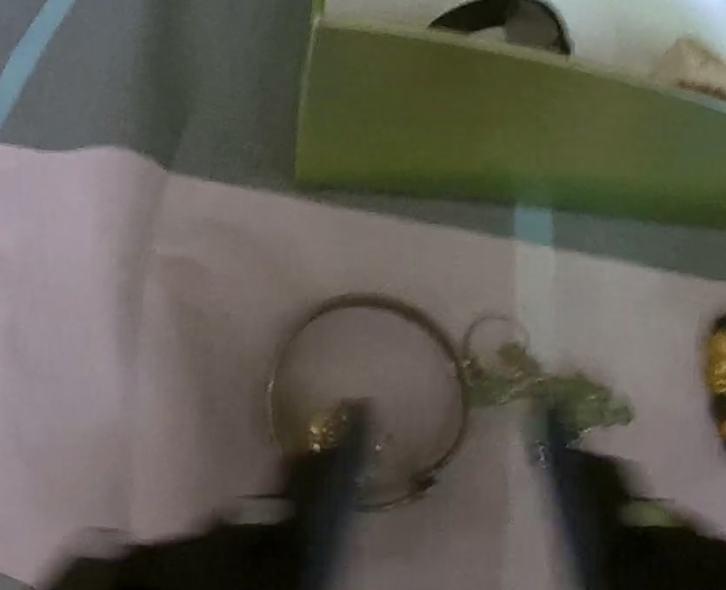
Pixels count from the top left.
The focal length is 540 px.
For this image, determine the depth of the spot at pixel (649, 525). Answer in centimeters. It's about 7.4 centimetres away.
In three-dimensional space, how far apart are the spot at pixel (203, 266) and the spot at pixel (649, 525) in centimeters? ~13.2 centimetres
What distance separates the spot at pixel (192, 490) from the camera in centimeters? 13.4 centimetres, roughly.
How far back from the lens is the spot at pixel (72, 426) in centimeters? Estimated at 13.3 centimetres.
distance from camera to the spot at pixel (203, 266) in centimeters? It's about 15.4 centimetres away.
